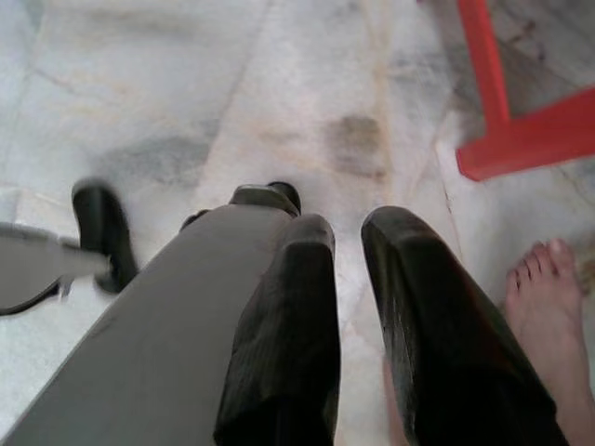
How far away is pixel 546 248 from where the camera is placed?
0.493 meters

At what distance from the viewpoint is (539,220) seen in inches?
23.88

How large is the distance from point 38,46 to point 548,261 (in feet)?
2.672

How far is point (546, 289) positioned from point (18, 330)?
2.729 feet

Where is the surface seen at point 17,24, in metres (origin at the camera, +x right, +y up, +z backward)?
(-0.439, 0.306, -0.591)

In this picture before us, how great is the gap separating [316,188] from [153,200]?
0.268 m

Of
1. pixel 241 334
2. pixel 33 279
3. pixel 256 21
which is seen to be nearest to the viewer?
pixel 241 334

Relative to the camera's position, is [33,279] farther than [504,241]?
No

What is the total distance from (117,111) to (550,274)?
0.672 metres

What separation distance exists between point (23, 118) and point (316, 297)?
2.385 feet

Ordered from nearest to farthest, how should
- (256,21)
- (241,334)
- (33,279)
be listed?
(241,334), (33,279), (256,21)

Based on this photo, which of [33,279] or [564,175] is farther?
[564,175]

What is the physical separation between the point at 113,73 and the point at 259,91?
23.4 centimetres

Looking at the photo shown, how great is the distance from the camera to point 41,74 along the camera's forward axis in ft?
1.965

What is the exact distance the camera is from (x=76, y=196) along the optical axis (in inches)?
23.72

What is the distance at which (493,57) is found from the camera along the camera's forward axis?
460 mm

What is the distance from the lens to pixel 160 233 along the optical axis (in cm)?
62.4

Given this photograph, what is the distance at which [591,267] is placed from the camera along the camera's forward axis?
614mm

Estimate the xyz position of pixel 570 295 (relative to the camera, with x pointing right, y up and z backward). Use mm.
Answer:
(342, -96, -465)

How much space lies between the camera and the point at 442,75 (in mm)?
583

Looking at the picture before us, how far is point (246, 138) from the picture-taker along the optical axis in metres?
0.602

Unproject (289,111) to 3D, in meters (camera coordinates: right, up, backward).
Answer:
(-0.011, 0.170, -0.596)

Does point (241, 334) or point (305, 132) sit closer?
point (241, 334)
